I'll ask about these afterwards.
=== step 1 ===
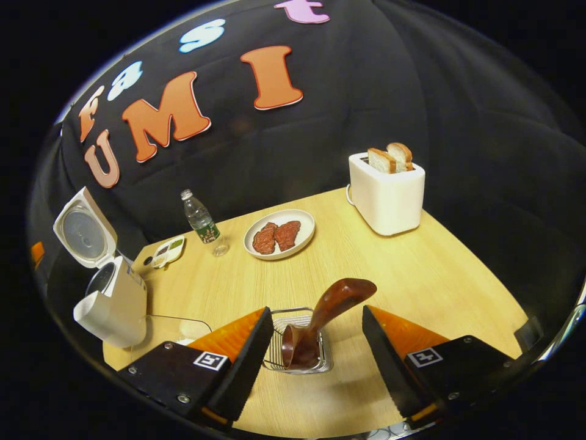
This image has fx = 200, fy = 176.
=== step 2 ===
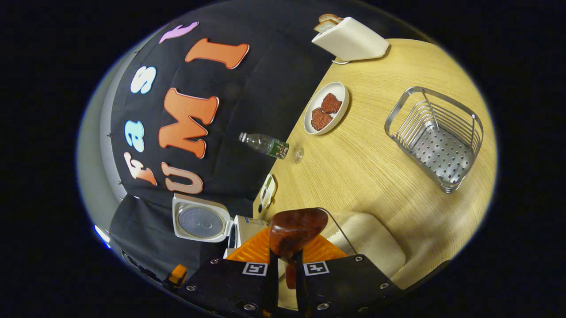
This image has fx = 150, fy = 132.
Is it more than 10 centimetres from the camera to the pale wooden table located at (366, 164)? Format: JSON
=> {"estimate": true}
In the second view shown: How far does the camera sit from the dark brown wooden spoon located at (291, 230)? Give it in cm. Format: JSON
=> {"estimate_cm": 7}
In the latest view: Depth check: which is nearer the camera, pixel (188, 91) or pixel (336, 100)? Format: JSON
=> {"estimate": "pixel (336, 100)"}
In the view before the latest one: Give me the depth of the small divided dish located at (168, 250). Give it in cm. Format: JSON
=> {"estimate_cm": 63}
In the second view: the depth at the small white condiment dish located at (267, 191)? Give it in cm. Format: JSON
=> {"estimate_cm": 66}
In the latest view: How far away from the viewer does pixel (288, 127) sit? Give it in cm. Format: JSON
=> {"estimate_cm": 66}
